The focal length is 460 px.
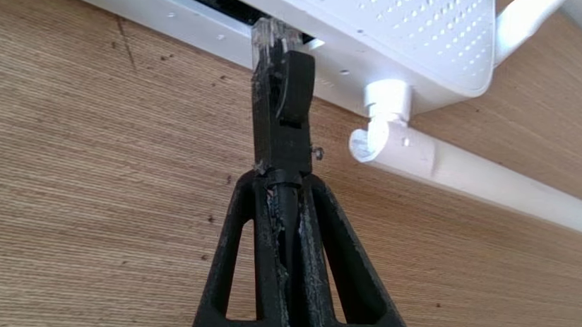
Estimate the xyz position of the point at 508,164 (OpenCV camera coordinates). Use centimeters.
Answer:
(10.7, 0.1, 23.9)

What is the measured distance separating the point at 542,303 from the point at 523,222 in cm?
4.2

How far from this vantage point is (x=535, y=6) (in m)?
0.176

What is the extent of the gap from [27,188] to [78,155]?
0.015 m

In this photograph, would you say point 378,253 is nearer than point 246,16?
No

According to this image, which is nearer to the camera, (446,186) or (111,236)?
(111,236)

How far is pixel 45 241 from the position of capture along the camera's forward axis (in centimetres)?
9.9

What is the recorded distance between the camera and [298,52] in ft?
0.373

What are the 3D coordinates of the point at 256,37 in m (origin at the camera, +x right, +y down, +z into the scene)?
(-0.010, -0.033, 0.123)

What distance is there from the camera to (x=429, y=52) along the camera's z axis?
0.140 meters

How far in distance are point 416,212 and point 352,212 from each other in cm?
3.5

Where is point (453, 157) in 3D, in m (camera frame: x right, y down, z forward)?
(0.050, -0.002, 0.148)

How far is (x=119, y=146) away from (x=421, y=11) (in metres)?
0.093

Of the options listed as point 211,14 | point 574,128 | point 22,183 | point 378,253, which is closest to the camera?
point 22,183

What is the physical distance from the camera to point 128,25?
0.122m

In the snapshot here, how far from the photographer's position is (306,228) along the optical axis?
3.77 inches

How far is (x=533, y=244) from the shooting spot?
0.788 ft

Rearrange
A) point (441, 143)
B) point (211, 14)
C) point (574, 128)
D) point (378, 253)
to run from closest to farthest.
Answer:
point (211, 14) < point (441, 143) < point (378, 253) < point (574, 128)

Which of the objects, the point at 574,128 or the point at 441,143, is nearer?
the point at 441,143

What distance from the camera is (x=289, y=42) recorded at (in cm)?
12.1

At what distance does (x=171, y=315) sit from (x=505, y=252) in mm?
170

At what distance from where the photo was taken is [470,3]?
0.156m

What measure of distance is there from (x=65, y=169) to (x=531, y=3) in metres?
0.167
